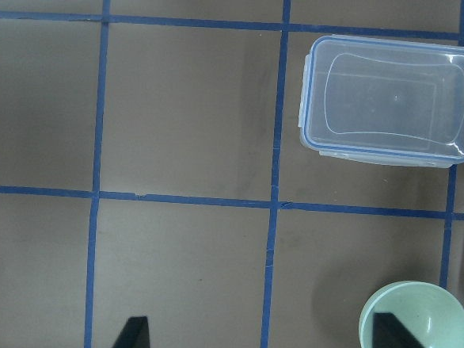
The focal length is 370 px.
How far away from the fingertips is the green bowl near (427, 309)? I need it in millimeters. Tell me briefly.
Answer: The distance from the fingertips to the green bowl near (427, 309) is 427 mm.
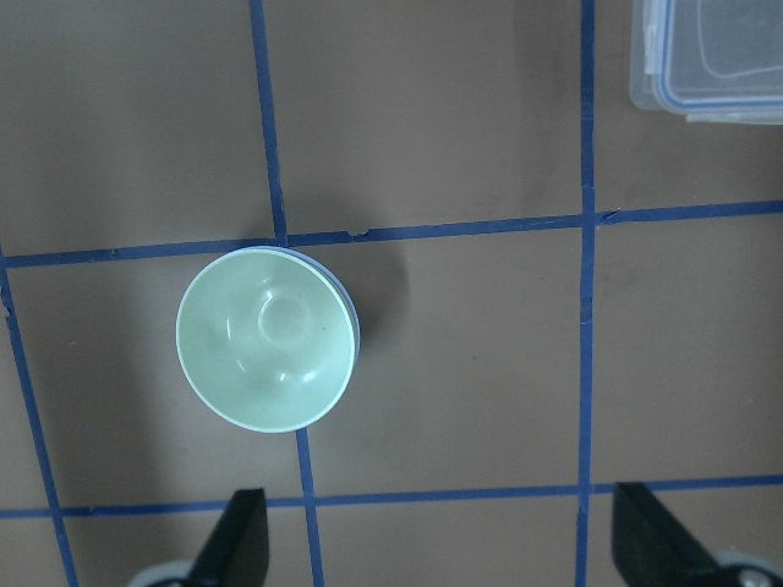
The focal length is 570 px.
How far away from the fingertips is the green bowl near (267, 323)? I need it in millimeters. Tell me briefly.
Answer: The distance from the fingertips to the green bowl near (267, 323) is 325 mm.
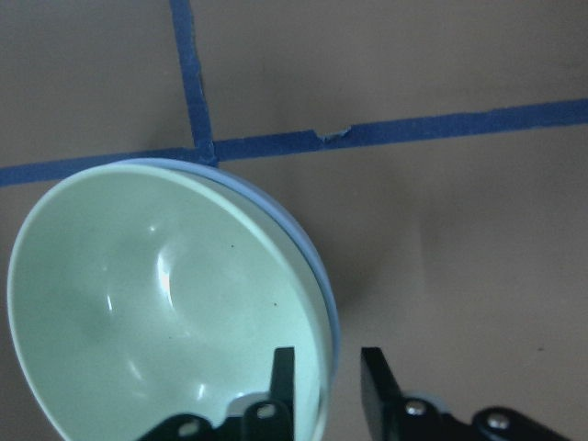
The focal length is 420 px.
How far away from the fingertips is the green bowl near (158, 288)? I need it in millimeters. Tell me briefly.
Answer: The distance from the fingertips to the green bowl near (158, 288) is 96 mm.
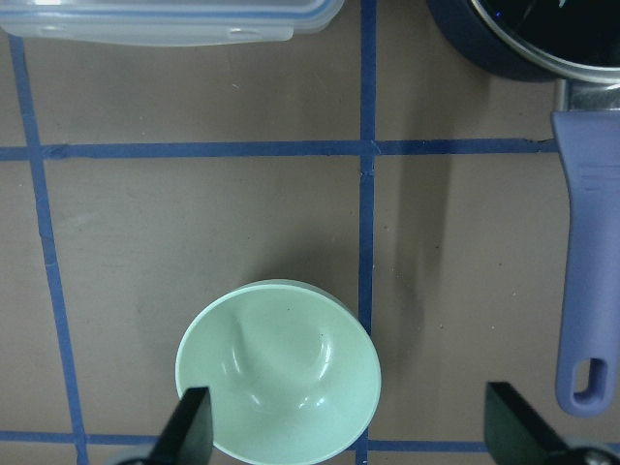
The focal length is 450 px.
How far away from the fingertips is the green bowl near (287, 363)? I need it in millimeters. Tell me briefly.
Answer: The distance from the fingertips to the green bowl near (287, 363) is 192 mm.
